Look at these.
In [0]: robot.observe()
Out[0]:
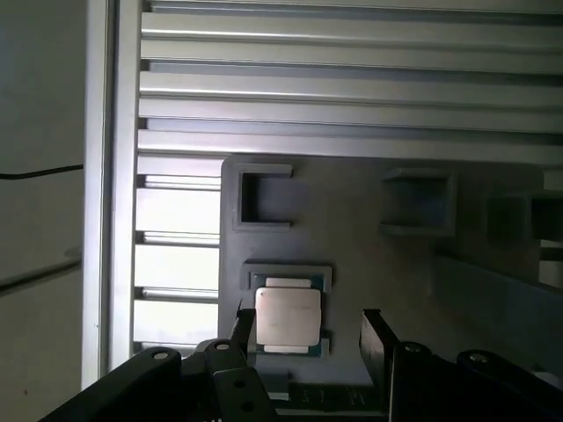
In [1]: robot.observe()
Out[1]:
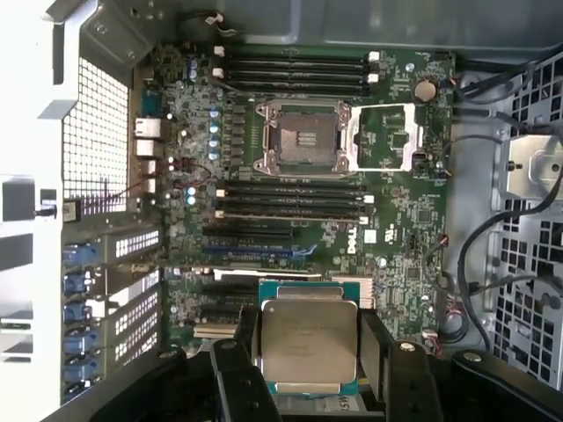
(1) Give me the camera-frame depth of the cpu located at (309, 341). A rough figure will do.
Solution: 0.15 m.
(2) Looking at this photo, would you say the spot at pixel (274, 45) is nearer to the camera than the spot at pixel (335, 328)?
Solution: No.
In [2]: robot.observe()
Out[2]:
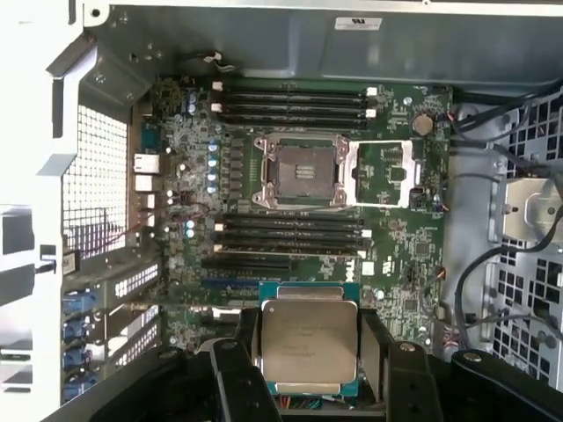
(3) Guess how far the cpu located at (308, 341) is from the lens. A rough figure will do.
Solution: It's 0.15 m away.
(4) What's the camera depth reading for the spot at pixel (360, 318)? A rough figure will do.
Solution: Maybe 0.15 m.
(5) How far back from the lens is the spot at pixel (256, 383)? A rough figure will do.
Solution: Looks like 0.09 m.
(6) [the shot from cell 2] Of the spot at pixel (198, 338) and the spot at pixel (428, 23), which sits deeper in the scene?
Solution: The spot at pixel (198, 338) is more distant.
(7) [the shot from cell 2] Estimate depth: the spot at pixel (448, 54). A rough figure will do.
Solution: Around 0.27 m.
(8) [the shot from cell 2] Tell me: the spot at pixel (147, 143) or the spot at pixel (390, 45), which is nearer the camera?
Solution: The spot at pixel (390, 45).
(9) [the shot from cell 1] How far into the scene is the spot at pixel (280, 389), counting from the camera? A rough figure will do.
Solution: The camera is 0.16 m from the spot at pixel (280, 389).
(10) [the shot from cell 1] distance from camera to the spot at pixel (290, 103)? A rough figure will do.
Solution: It's 0.34 m away.
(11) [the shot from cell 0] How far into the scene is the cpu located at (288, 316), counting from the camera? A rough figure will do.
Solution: Depth: 0.22 m.
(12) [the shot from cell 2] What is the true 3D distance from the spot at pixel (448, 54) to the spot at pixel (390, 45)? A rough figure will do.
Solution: The distance is about 0.05 m.
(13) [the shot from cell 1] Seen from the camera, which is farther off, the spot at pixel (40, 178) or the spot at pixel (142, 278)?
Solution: My answer is the spot at pixel (142, 278).
